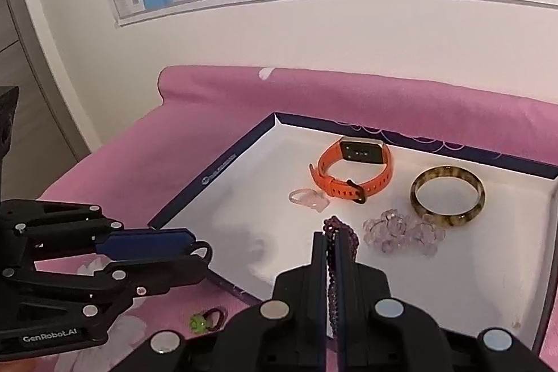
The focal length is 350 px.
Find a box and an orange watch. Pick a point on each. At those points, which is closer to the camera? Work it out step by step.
Box: pixel (493, 269), depth ≈ 21.2 cm
Orange watch: pixel (348, 149), depth ≈ 32.3 cm
Comparison: 21.2 < 32.3
Closer: box
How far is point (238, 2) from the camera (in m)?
0.43
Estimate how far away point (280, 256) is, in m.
0.26
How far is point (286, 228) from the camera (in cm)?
28.1
